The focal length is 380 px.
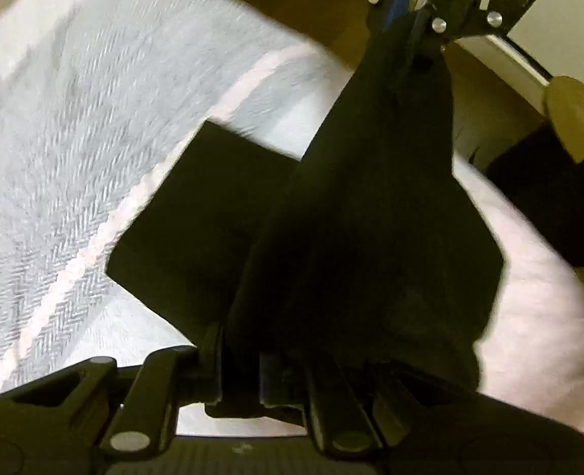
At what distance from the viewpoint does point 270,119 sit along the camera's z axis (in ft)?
1.40

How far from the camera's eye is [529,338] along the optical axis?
38.8cm

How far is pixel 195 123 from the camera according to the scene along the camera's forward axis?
0.41 meters

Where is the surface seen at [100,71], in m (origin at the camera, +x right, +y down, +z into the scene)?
(-0.253, -0.232, 0.431)

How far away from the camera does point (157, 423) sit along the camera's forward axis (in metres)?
0.06

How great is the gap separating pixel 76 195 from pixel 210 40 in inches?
10.36

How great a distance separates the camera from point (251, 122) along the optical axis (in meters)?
0.42

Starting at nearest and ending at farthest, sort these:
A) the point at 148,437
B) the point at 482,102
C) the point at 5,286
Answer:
the point at 148,437 < the point at 5,286 < the point at 482,102

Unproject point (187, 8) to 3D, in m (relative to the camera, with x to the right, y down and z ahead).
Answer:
(-0.140, -0.331, 0.456)

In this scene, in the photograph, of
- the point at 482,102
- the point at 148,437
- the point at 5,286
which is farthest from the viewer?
the point at 482,102

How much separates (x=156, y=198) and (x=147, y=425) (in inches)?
13.84

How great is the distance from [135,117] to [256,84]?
0.501 ft

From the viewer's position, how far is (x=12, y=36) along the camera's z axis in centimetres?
44.8

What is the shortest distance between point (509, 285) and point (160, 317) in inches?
15.71

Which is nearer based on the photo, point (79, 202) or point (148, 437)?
point (148, 437)

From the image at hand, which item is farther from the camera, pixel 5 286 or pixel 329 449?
pixel 5 286

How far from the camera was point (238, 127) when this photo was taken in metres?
0.42

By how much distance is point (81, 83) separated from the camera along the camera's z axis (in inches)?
16.79

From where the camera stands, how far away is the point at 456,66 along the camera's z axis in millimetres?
1334

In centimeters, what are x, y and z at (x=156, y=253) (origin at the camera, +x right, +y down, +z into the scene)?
(-13.8, 1.5, 36.9)

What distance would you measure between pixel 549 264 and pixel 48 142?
2.187 feet

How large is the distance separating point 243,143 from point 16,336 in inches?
13.85
